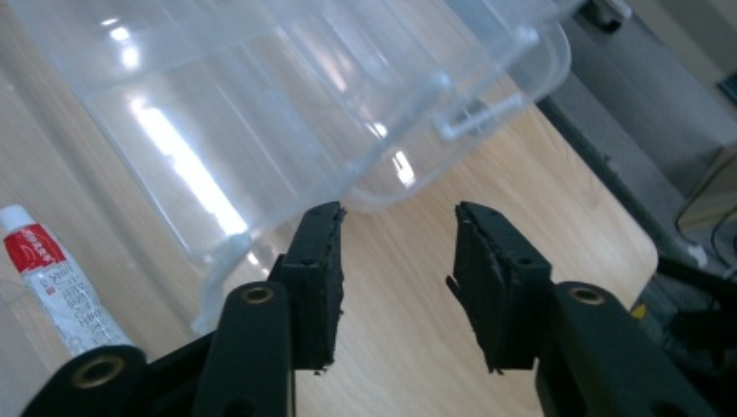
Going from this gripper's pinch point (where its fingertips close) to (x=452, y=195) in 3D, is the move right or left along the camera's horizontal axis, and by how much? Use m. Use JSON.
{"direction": "right", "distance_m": 0.073}

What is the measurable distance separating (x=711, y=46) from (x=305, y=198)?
1460 millimetres

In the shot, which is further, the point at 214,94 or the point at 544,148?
the point at 544,148

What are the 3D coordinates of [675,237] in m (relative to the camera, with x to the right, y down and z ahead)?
(1.194, 0.113, 1.456)

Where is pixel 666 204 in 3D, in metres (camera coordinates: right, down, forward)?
(1.209, -0.016, 1.517)

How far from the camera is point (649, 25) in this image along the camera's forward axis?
1237mm

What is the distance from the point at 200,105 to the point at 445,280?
0.256 metres

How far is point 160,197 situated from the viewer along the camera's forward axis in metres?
0.279

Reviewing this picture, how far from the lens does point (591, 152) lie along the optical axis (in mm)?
1498

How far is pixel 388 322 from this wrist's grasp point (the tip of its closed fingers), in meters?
0.208

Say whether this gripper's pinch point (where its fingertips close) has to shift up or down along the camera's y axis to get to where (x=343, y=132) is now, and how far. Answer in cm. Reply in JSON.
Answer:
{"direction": "up", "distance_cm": 7.5}

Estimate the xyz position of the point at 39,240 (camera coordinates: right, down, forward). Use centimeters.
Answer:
(-20.3, 2.0, 23.1)

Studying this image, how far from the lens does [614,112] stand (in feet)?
5.323

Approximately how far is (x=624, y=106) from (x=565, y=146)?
1.565 meters

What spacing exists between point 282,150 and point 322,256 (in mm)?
258

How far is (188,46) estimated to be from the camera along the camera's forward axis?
1.079ft

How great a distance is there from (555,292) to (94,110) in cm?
33.7

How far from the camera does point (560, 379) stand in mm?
65

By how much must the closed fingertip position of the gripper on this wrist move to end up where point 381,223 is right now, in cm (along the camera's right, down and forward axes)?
(0.3, 0.7, 21.8)

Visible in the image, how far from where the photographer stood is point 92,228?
0.258 meters

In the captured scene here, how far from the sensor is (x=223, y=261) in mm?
279

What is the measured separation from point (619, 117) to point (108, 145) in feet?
6.190

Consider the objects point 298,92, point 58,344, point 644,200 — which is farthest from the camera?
point 644,200

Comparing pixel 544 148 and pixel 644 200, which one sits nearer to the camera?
pixel 544 148

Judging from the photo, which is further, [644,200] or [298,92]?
[644,200]

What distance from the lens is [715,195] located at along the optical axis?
1543 mm

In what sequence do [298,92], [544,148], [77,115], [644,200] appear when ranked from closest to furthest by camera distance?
[77,115] < [298,92] < [544,148] < [644,200]
